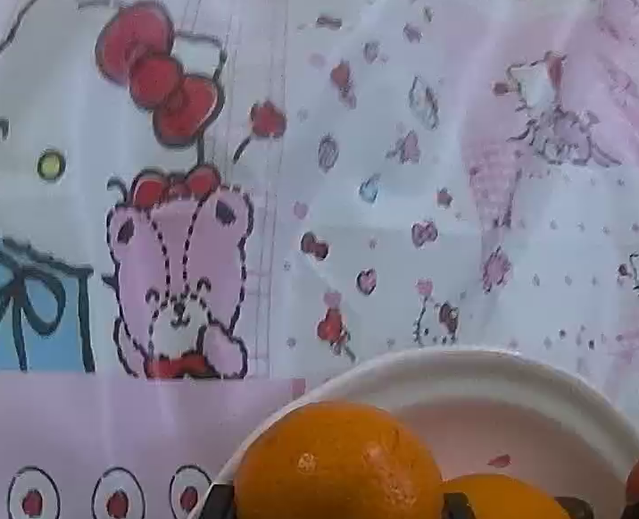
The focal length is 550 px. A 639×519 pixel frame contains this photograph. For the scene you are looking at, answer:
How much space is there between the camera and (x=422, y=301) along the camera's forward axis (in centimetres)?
17.0

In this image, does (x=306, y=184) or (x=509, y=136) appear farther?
(x=509, y=136)

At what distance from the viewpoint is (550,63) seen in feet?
0.735

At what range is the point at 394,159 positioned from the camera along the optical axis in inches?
7.13

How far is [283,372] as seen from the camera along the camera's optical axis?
151 millimetres

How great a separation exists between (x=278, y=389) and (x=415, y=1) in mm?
161

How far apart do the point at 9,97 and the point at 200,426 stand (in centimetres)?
11.5

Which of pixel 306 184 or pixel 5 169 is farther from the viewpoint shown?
pixel 306 184

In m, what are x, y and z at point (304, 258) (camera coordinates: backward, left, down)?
(-0.162, 0.004, 0.000)

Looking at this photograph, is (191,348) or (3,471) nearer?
(3,471)

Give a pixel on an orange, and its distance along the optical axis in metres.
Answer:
[337, 497], 0.087 metres

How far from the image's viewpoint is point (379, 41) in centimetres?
19.1

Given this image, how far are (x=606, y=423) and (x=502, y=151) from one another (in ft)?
0.351

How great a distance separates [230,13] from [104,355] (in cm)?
12.5

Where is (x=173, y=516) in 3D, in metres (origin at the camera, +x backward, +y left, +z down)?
(-0.125, 0.038, 0.064)

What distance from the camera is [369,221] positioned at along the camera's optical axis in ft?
0.565

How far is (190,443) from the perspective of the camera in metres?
0.134

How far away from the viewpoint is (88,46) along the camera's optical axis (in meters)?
0.159
